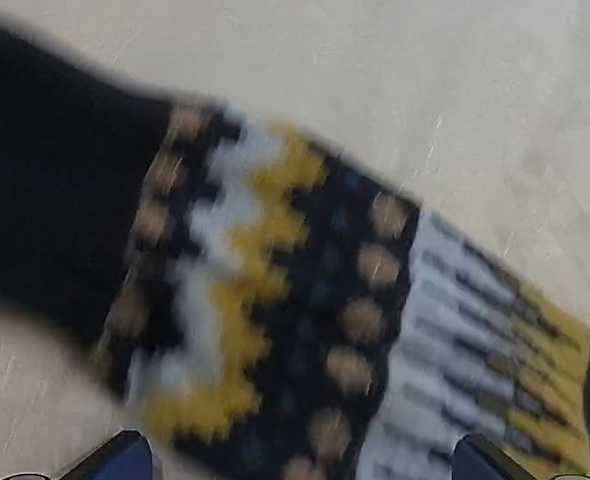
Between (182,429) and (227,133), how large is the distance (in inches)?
3.12

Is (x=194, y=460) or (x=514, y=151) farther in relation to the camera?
(x=514, y=151)

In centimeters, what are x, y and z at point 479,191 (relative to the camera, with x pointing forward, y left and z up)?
(21.5, -6.0, 1.6)

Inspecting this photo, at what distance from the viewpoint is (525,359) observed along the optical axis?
19.2 cm

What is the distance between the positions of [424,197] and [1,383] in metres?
0.131

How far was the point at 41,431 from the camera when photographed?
0.133m

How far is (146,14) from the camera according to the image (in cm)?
19.1

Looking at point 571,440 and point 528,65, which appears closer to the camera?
point 571,440

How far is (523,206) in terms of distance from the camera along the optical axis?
0.728 ft

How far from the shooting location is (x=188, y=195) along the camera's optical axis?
0.167 m

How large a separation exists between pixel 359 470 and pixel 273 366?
32mm

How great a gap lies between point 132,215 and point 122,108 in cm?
2.9

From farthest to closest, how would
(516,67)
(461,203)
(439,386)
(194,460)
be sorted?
(516,67), (461,203), (439,386), (194,460)

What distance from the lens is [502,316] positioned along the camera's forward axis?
0.641 ft

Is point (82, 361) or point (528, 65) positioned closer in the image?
point (82, 361)

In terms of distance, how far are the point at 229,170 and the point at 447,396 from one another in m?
0.083

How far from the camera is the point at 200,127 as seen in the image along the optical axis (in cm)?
17.6

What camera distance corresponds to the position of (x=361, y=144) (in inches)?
7.90

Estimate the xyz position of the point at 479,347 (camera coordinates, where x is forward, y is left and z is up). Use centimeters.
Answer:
(18.5, -5.3, -3.0)

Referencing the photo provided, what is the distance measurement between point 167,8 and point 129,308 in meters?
0.098

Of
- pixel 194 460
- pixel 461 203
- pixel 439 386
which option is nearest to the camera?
pixel 194 460

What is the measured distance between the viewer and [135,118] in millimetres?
168

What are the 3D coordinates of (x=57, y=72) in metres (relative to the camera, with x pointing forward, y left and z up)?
(0.161, 0.061, 0.043)
